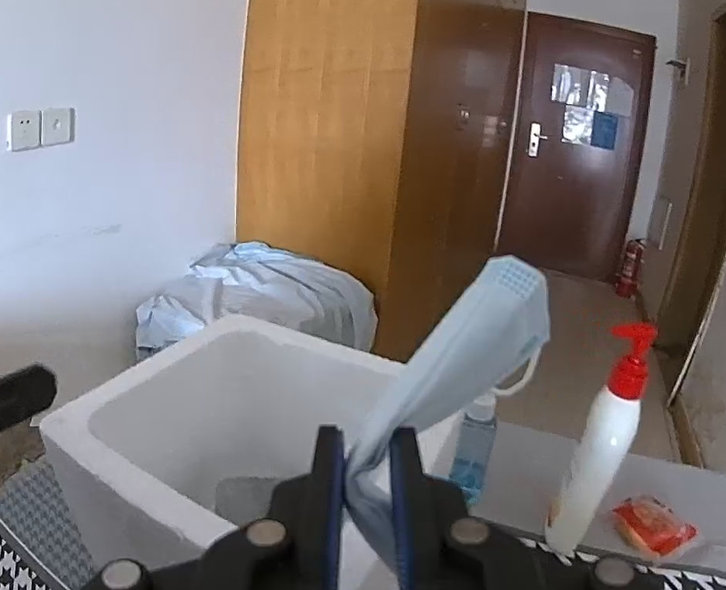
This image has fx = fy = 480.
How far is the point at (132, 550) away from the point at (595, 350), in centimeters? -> My estimate is 261.5 cm.
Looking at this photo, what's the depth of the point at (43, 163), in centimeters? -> The camera is 90.0 cm from the point at (43, 163).
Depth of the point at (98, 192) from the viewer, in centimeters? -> Looks like 107.5 cm.
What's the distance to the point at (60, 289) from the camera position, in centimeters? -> Roughly 103.0 cm from the viewpoint.
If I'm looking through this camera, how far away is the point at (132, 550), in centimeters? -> Looks like 18.4 cm.
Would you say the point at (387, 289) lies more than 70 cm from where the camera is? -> Yes
